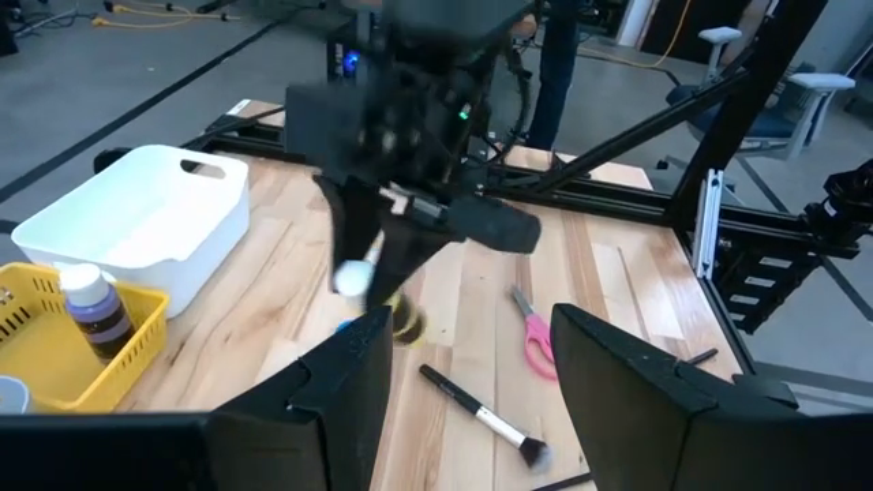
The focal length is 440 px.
(1) To tow the bottle @ column 92, row 300 over to the scissors, which way should the robot drag it, left or right?
Solution: right
(2) Which should a helper touch first if told to work through the objects from right to left in this photo, the scissors or the bottle @ column 92, row 300?
Solution: the scissors
